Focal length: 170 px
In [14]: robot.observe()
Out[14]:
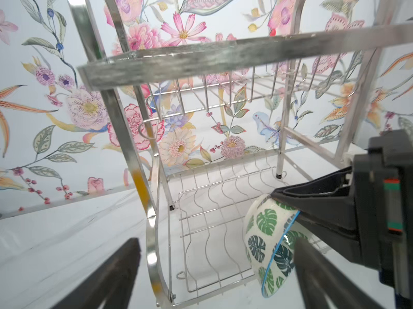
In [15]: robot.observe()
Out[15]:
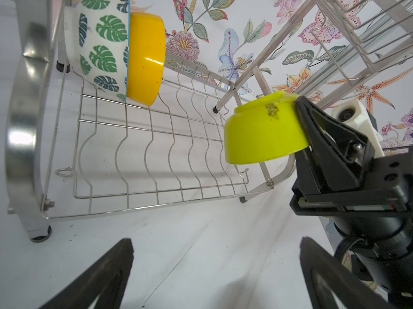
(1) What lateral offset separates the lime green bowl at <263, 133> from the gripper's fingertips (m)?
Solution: right by 0.044
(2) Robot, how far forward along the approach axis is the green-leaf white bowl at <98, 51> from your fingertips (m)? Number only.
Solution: 0.134
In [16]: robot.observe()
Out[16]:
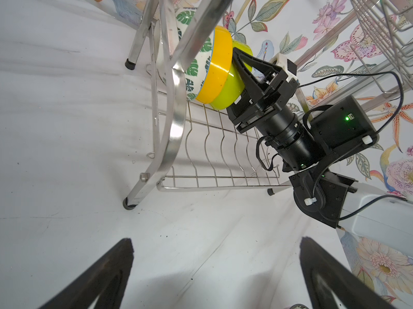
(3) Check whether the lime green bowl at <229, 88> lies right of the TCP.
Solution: yes
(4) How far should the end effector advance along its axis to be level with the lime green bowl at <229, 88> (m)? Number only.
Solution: 0.215
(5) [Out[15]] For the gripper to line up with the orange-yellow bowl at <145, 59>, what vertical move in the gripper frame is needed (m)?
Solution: up by 0.086
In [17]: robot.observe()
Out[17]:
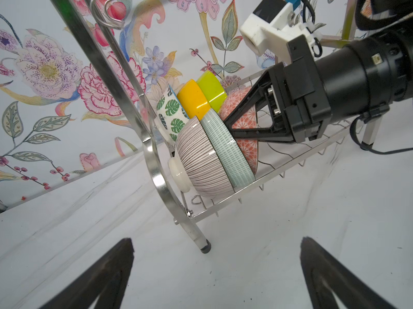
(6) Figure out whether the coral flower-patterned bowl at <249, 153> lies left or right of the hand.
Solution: right
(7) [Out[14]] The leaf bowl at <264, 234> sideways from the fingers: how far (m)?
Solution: right by 0.045
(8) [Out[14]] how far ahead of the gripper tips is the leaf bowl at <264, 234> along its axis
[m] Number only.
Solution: 0.048
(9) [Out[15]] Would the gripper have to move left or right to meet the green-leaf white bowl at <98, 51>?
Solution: left
